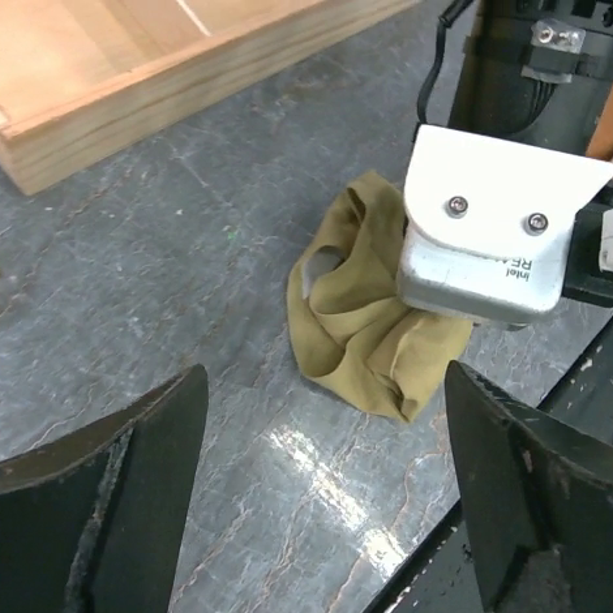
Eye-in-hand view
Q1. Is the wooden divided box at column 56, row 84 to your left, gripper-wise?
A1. yes

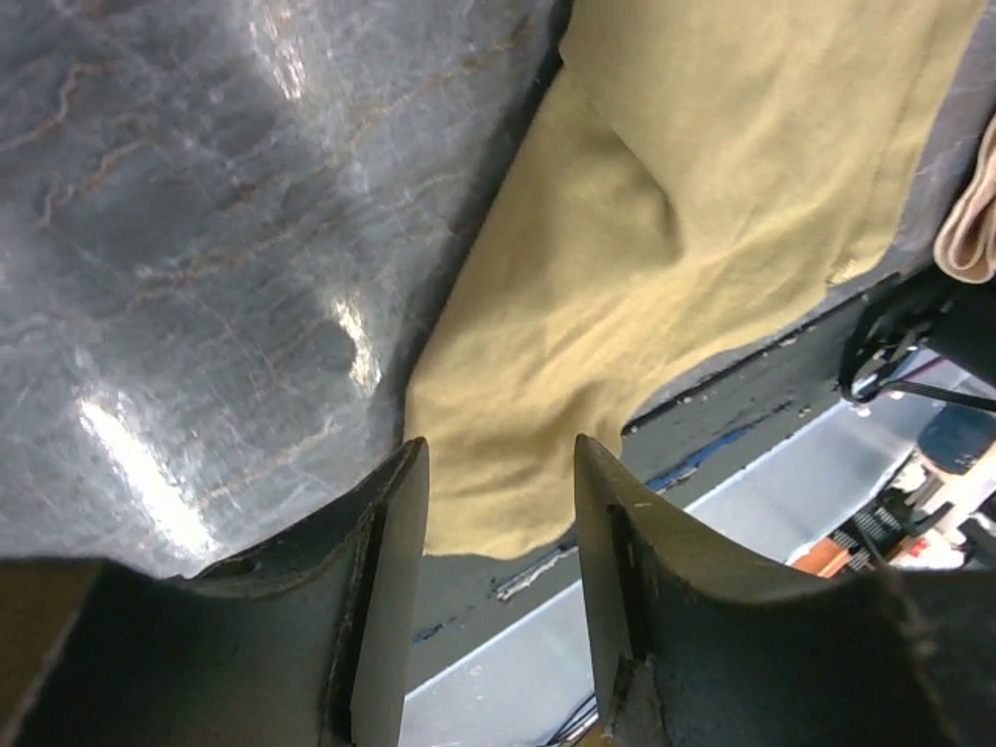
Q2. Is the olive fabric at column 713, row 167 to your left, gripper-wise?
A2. no

